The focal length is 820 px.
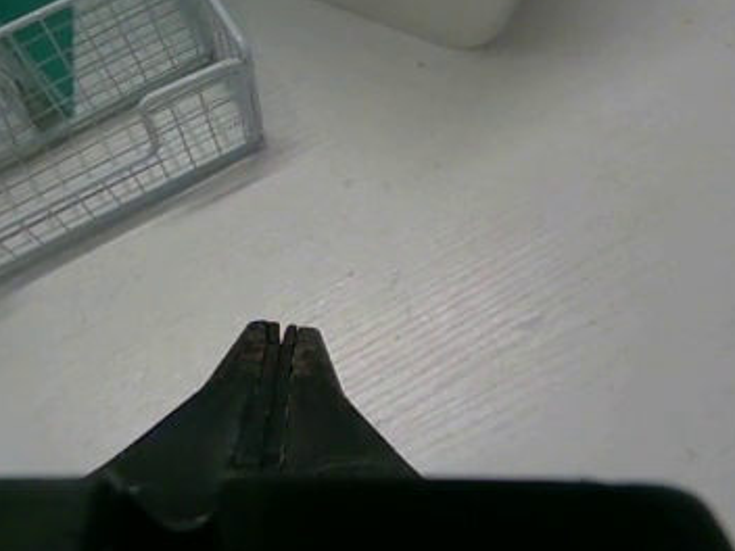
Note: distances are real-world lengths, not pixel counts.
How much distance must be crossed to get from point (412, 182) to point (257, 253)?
7.7 centimetres

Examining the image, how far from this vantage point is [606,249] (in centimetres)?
35.9

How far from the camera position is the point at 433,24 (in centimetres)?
38.2

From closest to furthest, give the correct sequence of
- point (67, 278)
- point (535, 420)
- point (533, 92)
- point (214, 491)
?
point (214, 491)
point (535, 420)
point (67, 278)
point (533, 92)

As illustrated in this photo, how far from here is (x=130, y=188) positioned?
0.37m

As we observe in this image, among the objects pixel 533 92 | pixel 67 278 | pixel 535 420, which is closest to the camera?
pixel 535 420

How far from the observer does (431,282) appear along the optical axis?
14.03 inches

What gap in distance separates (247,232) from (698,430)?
8.04 inches

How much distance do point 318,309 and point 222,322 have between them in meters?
0.04

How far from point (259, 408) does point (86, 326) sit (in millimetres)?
276

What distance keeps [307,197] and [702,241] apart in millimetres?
172

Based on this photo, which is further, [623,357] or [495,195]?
[495,195]

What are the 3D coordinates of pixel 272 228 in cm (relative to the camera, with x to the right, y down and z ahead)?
(-4.3, -2.1, 36.7)

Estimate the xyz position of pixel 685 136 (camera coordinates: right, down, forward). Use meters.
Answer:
(0.143, -0.063, 0.376)

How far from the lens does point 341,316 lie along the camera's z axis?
353 millimetres

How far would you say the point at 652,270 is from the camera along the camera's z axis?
356mm

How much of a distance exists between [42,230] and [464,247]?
19.2 cm

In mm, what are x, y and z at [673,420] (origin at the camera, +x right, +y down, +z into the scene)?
(121, 57, 335)

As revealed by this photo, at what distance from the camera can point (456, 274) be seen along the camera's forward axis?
1.173ft

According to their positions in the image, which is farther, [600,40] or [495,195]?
[600,40]

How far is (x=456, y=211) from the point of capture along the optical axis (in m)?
0.37

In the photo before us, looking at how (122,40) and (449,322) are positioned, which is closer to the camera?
(449,322)

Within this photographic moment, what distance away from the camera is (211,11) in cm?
32.9
